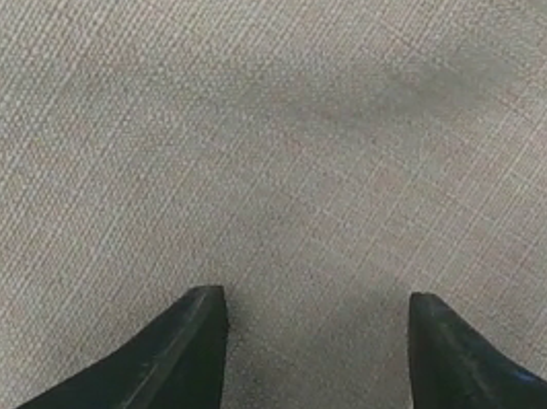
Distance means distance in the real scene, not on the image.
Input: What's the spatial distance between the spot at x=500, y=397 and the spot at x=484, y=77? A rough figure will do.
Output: 8 cm
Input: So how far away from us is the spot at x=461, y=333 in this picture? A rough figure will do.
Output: 11 cm
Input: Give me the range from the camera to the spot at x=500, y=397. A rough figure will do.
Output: 9 cm
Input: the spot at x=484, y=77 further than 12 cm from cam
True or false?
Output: True
